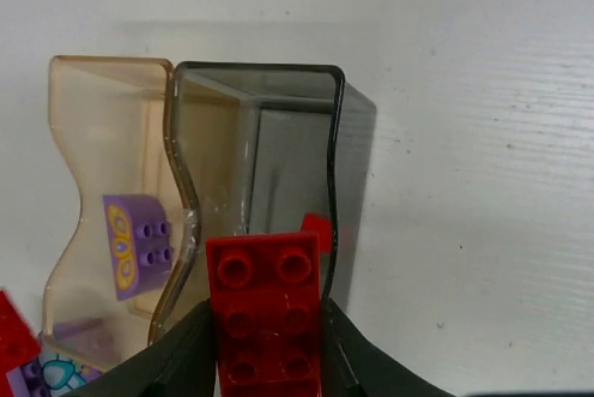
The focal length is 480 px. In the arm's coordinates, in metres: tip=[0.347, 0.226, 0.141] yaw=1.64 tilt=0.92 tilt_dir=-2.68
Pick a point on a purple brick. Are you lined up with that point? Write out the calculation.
Purple brick: pixel (135, 221)
Where the gripper would land, going straight down: (269, 310)
Error right in the image ≈ -0.127 m
Error up in the image ≈ 0.030 m
Image right, in the arm's axes = (cos(yaw), sin(yaw)) = (cos(1.64), sin(1.64)) = (-0.069, 0.998)
Image up, in the arm's axes = (-sin(yaw), cos(yaw)) = (-0.998, -0.069)
Move = error right × image right + error up × image up = -0.127 × (-0.069, 0.998) + 0.030 × (-0.998, -0.069) = (-0.021, -0.129) m
Target = tip + move = (0.347, 0.226) + (-0.021, -0.129) = (0.326, 0.097) m
Length of the move = √((-0.021)² + (-0.129)²) = 0.131 m
Lined up (within 0.02 m)? 0.131 ≥ 0.02, so no
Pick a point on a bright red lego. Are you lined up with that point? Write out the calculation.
Bright red lego: pixel (264, 276)
Where the gripper would land, going straight down: (269, 310)
Error right in the image ≈ 0.006 m
Error up in the image ≈ 0.013 m
Image right, in the arm's axes = (cos(yaw), sin(yaw)) = (cos(1.64), sin(1.64)) = (-0.069, 0.998)
Image up, in the arm's axes = (-sin(yaw), cos(yaw)) = (-0.998, -0.069)
Move = error right × image right + error up × image up = 0.006 × (-0.069, 0.998) + 0.013 × (-0.998, -0.069) = (-0.013, 0.005) m
Target = tip + move = (0.347, 0.226) + (-0.013, 0.005) = (0.334, 0.231) m
Length of the move = √((-0.013)² + 0.005²) = 0.014 m
Lined up (within 0.02 m)? 0.014 < 0.02, so yes
